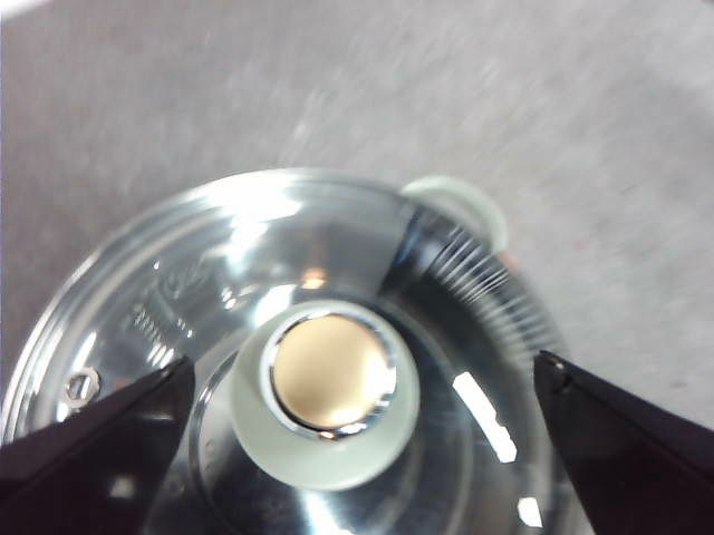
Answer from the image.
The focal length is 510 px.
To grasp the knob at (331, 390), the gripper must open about 0.068 m.
